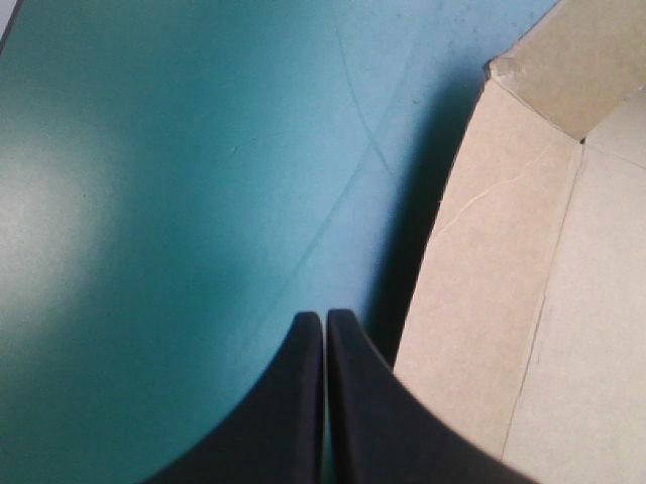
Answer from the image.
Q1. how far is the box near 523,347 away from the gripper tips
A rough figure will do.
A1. About 22cm.

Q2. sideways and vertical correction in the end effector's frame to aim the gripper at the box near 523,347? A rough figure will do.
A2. 12cm to the right, then 11cm down.

